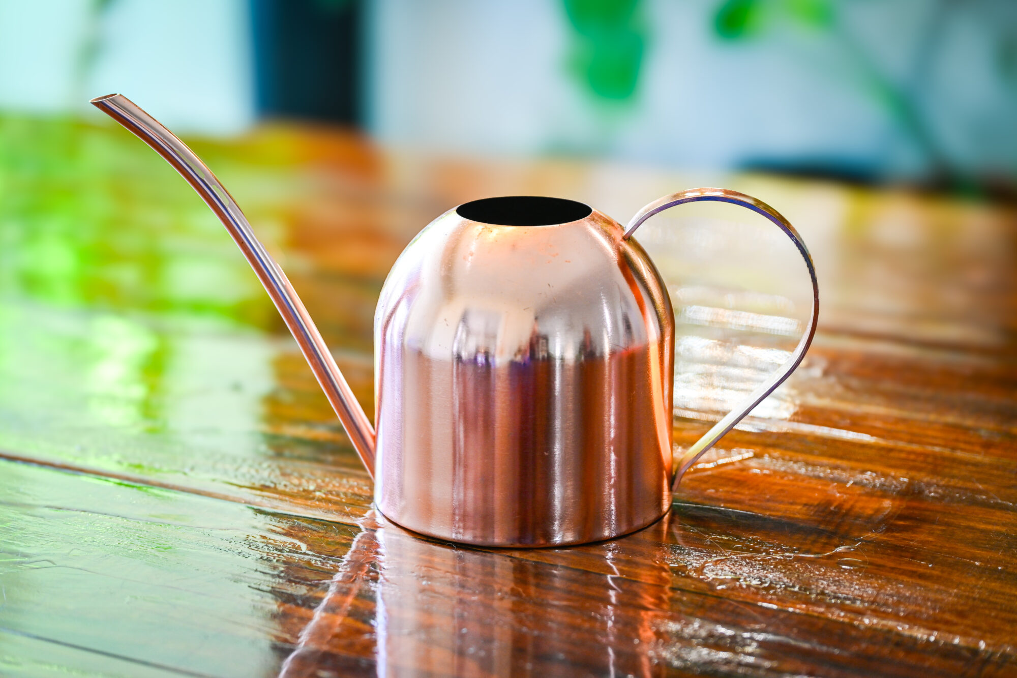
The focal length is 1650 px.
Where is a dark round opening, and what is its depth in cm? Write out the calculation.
Position in the image: (524, 211)
Opposite edges: (455, 211), (592, 211)
Span in the image = 592 - 455 = 137 px
Actual span ≈ 5.2 cm
Distance from the camera = focal length × actual span / span in the image = 1650 × 5.2 / 137 = 62.6 cm
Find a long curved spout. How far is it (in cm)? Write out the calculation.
Position in the image: (257, 262)
Opposite edges: (117, 94), (373, 475)
Span in the image = √((373 - 117)² + (475 - 94)²) = 459 px
Actual span ≈ 16.6 cm
Distance from the camera = focal length × actual span / span in the image = 1650 × 16.6 / 459 = 59.7 cm
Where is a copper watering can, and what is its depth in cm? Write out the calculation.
Position in the image: (508, 364)
Opposite edges: (91, 100), (701, 451)
Span in the image = √((701 - 91)² + (451 - 100)²) = 704 px
Actual span ≈ 25.1 cm
Distance from the camera = focal length × actual span / span in the image = 1650 × 25.1 / 704 = 58.8 cm
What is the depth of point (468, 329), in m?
0.578
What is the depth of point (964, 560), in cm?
59.6
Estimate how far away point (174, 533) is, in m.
0.610
